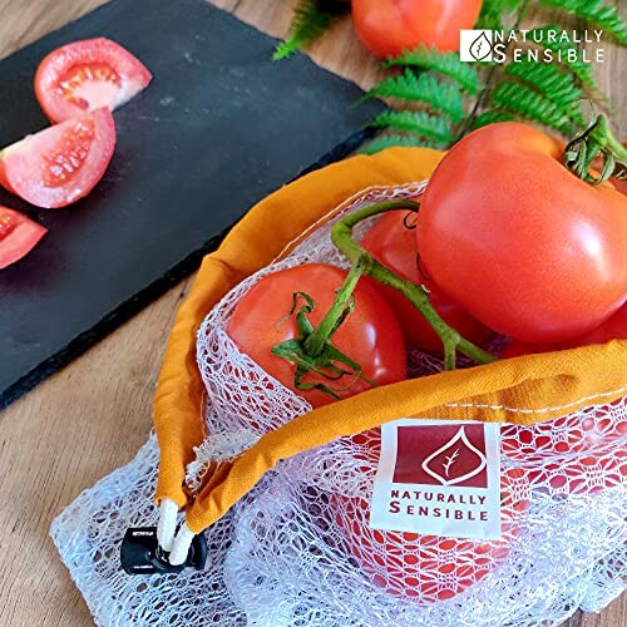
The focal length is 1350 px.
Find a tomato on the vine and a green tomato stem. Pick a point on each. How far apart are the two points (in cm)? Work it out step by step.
Tomato on the vine: pixel (423, 551), depth ≈ 47.2 cm
Green tomato stem: pixel (401, 284), depth ≈ 47.4 cm
Gap in the image plane ≈ 9.4 cm
Depth gap = 47.4 - 47.2 = 0.2 cm
Distance = sqrt(gap in the image plane^2 + depth gap^2) = sqrt(9.4^2 + 0.2^2) = 9.4 cm
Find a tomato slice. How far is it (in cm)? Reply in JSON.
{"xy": [88, 78], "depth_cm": 70.9}
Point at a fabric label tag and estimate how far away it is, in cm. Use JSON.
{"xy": [439, 479], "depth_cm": 46.6}
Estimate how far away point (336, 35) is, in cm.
76.2
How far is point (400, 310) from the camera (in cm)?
50.7
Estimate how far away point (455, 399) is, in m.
0.44
